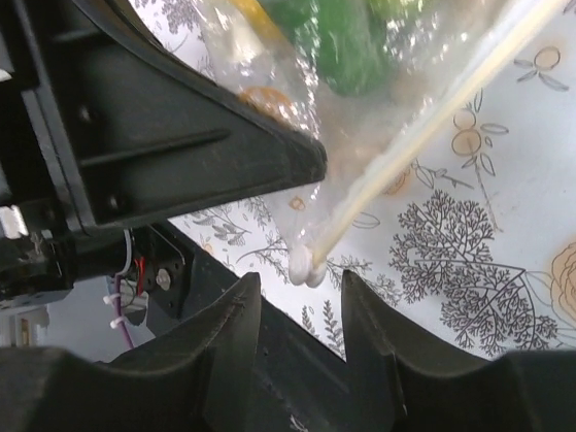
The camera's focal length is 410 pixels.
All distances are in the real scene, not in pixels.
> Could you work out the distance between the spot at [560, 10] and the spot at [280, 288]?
It's about 20.2 centimetres.
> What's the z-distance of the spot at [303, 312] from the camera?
It's about 25.5 centimetres away.
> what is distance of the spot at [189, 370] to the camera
About 6.3 centimetres.
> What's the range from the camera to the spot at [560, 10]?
Roughly 14.6 centimetres from the viewpoint.
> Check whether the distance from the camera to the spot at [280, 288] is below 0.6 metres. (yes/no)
Yes
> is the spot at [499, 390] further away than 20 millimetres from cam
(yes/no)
Yes
